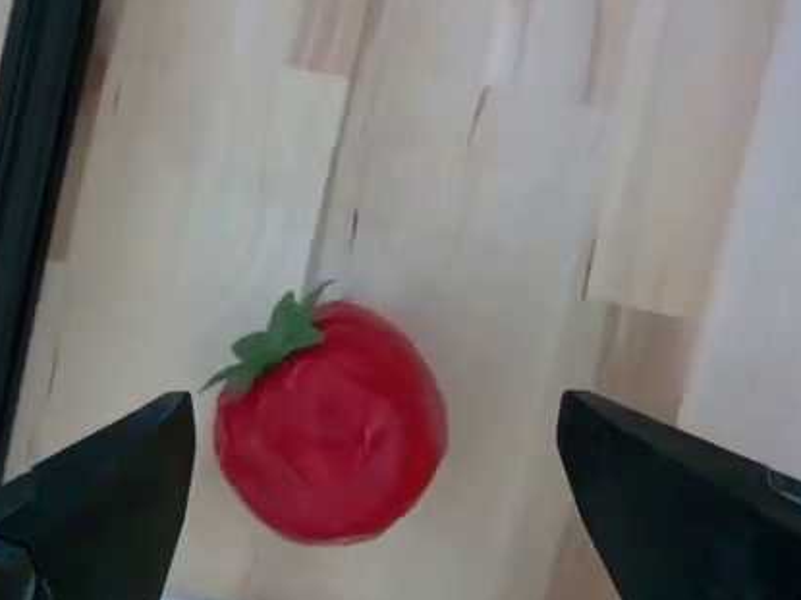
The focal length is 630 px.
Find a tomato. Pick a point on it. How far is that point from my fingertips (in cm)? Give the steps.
Where the fingertips would meet: pixel (377, 424), depth ≈ 11.0 cm
Tomato: pixel (332, 406), depth ≈ 15.7 cm
Ahead = object depth − fingertip depth = 15.7 − 11.0 = 4.7 cm
Right of the fingertips ≈ -0.7 cm
Down from the fingertips ≈ 0.4 cm
Total distance = √(ahead² + right² + down²) = √(4.7² + (-0.7)² + 0.4²) = 4.8 cm
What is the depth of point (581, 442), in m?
0.10
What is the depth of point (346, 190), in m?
0.22
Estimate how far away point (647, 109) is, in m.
0.20
